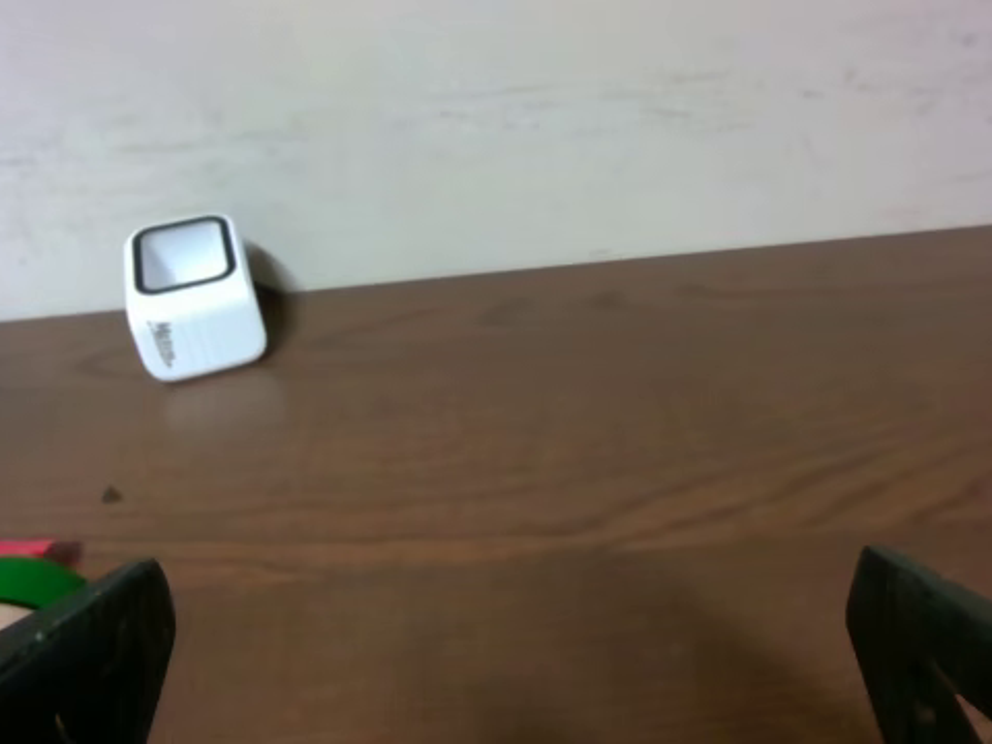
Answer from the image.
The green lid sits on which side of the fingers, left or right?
left

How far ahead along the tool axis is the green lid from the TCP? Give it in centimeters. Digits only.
11.9

